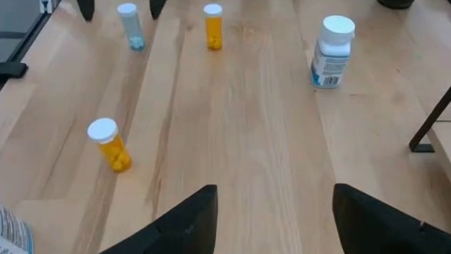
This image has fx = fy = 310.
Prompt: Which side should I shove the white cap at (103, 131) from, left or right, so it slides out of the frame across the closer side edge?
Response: right

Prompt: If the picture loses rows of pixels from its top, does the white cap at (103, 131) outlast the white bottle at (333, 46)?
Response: yes

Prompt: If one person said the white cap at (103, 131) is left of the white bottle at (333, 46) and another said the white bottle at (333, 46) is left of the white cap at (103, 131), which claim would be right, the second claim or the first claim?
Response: the first claim

